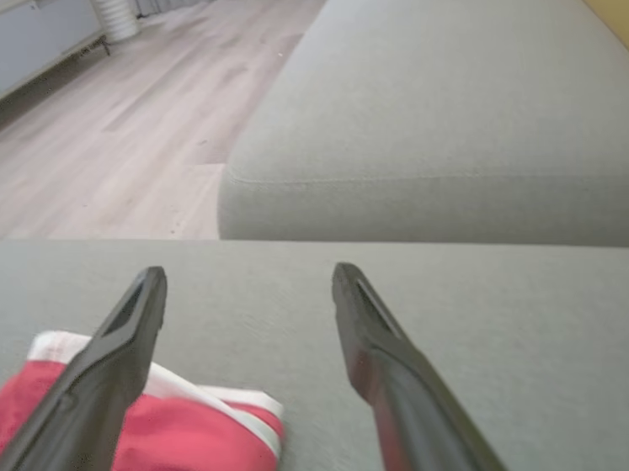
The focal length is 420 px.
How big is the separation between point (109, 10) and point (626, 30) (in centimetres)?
318.4

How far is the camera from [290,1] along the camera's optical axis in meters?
2.85

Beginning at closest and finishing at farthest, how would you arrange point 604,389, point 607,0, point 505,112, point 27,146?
1. point 604,389
2. point 505,112
3. point 607,0
4. point 27,146

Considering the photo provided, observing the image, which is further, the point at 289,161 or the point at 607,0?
the point at 607,0

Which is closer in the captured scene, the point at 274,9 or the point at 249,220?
the point at 249,220

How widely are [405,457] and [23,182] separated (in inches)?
70.97

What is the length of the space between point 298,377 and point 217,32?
2804 mm

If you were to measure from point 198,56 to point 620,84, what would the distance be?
85.20 inches

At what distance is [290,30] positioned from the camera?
230.0cm

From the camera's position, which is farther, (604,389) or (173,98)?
(173,98)

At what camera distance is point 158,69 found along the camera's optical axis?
2.25m

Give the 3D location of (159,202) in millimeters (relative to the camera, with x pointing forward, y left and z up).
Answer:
(1170, 456, 99)

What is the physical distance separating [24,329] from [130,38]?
3.40m

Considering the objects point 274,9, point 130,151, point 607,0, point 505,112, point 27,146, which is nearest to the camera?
point 505,112

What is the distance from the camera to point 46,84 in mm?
2533

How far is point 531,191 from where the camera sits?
18.67 inches

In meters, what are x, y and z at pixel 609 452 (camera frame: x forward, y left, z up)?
(0.217, -0.141, -0.105)

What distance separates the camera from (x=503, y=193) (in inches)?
18.89

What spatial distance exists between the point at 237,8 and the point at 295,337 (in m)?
3.32

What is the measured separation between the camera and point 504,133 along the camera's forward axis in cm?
50.4

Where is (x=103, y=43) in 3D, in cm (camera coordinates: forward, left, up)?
(276.9, 149.3, 138.3)

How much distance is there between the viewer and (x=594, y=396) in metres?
0.24

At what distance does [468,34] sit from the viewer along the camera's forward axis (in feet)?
2.34
